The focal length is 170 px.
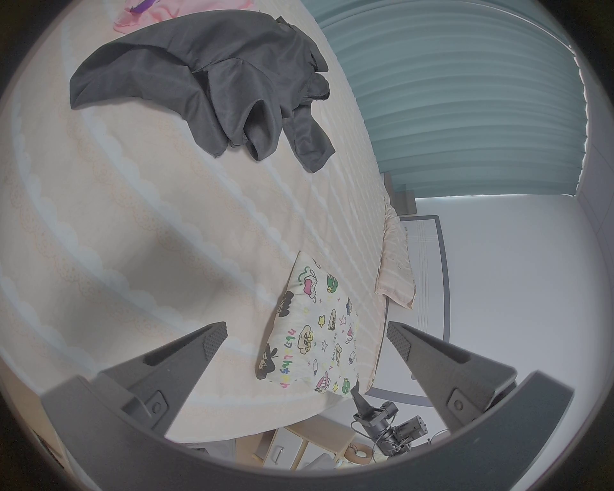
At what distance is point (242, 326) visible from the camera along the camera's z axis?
0.618ft

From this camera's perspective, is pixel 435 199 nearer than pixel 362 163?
No

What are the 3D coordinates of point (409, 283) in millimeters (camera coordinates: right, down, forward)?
(671, 246, 958)

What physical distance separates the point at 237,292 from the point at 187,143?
178mm

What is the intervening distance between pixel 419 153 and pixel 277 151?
5.098 feet

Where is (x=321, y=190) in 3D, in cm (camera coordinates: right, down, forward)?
(3.3, -12.3, 35.9)

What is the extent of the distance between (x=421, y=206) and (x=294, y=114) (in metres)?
1.676

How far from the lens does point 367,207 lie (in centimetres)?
70.8

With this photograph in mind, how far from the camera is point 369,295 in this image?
69.6 centimetres

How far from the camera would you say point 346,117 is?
1.890ft

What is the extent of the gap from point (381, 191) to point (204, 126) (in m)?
1.148

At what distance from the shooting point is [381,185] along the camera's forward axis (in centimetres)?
111.1

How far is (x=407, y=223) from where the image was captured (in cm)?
138.2

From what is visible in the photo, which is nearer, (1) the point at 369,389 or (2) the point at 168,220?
(2) the point at 168,220

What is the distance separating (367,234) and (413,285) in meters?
0.642

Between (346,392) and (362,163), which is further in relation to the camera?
(362,163)

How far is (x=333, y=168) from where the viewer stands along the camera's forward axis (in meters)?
0.418

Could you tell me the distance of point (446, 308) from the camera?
83.7 centimetres

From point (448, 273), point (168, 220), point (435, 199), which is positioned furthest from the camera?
point (435, 199)

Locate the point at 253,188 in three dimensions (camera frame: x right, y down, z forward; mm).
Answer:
(-71, -77, 210)

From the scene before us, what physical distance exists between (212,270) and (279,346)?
0.129 metres

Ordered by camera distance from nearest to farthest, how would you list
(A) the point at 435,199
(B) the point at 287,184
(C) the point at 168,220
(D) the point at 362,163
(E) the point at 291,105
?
(C) the point at 168,220 → (E) the point at 291,105 → (B) the point at 287,184 → (D) the point at 362,163 → (A) the point at 435,199

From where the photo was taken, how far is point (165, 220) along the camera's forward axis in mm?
123
